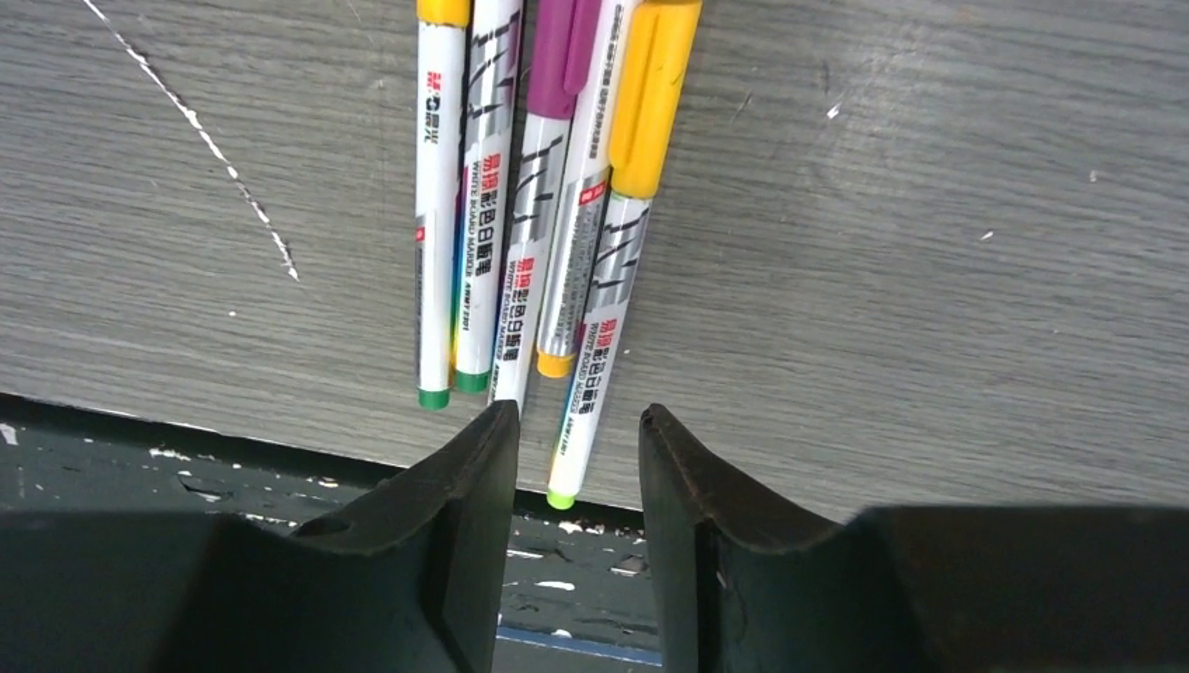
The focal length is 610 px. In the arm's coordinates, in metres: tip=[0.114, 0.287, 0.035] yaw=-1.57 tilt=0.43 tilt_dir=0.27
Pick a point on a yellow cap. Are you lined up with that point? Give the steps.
Yellow cap: at (662, 28)
Going straight down, the gripper lands at: (584, 381)
Error right in the image: about 0.017 m
Error up in the image: about 0.085 m
Image right, in the arm's axes = (cos(yaw), sin(yaw)) = (cos(-1.57), sin(-1.57)) = (0.001, -1.000)
Image up, in the arm's axes = (-sin(yaw), cos(yaw)) = (1.000, 0.001)
Move = error right * image right + error up * image up = 0.017 * (0.001, -1.000) + 0.085 * (1.000, 0.001) = (0.085, -0.017) m
Goal = tip + move = (0.114, 0.287) + (0.085, -0.017) = (0.199, 0.270) m
Length of the move = sqrt(0.085^2 + (-0.017)^2) = 0.087 m
Lined up (within 0.02 m)? 0.087 >= 0.02, so no
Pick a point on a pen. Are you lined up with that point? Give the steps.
Pen: at (630, 189)
Going straight down, the gripper lands at: (584, 381)
Error right in the image: about 0.011 m
Error up in the image: about 0.052 m
Image right, in the arm's axes = (cos(yaw), sin(yaw)) = (cos(-1.57), sin(-1.57)) = (0.001, -1.000)
Image up, in the arm's axes = (-sin(yaw), cos(yaw)) = (1.000, 0.001)
Move = error right * image right + error up * image up = 0.011 * (0.001, -1.000) + 0.052 * (1.000, 0.001) = (0.052, -0.011) m
Goal = tip + move = (0.114, 0.287) + (0.052, -0.011) = (0.166, 0.276) m
Length of the move = sqrt(0.052^2 + (-0.011)^2) = 0.053 m
Lined up (within 0.02 m)? 0.053 >= 0.02, so no
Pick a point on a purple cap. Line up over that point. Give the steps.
Purple cap: at (547, 98)
Going straight down, the gripper lands at: (584, 381)
Error right in the image: about -0.007 m
Error up in the image: about 0.072 m
Image right, in the arm's axes = (cos(yaw), sin(yaw)) = (cos(-1.57), sin(-1.57)) = (0.001, -1.000)
Image up, in the arm's axes = (-sin(yaw), cos(yaw)) = (1.000, 0.001)
Move = error right * image right + error up * image up = -0.007 * (0.001, -1.000) + 0.072 * (1.000, 0.001) = (0.072, 0.007) m
Goal = tip + move = (0.114, 0.287) + (0.072, 0.007) = (0.186, 0.294) m
Length of the move = sqrt(0.072^2 + 0.007^2) = 0.072 m
Lined up before the move (within 0.02 m)? 0.072 >= 0.02, so no
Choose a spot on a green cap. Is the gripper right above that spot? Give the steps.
Green cap: at (558, 501)
Going straight down, the gripper lands at: (584, 381)
Error right in the image: about -0.008 m
Error up in the image: about -0.045 m
Image right, in the arm's axes = (cos(yaw), sin(yaw)) = (cos(-1.57), sin(-1.57)) = (0.001, -1.000)
Image up, in the arm's axes = (-sin(yaw), cos(yaw)) = (1.000, 0.001)
Move = error right * image right + error up * image up = -0.008 * (0.001, -1.000) + (-0.045) * (1.000, 0.001) = (-0.045, 0.008) m
Goal = tip + move = (0.114, 0.287) + (-0.045, 0.008) = (0.069, 0.295) m
Length of the move = sqrt((-0.045)^2 + 0.008^2) = 0.046 m
Lined up (within 0.02 m)? 0.046 >= 0.02, so no
